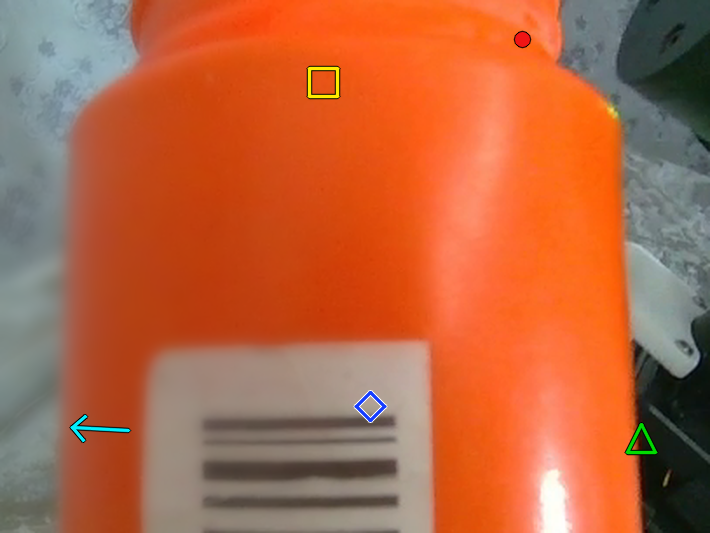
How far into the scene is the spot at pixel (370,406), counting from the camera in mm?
50
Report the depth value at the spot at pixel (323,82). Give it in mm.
54
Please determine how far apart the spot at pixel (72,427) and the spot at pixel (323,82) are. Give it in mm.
37
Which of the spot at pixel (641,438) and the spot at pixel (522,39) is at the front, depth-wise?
spot at pixel (522,39)
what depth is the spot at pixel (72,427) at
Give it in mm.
59
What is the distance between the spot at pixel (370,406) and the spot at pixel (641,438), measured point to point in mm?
147
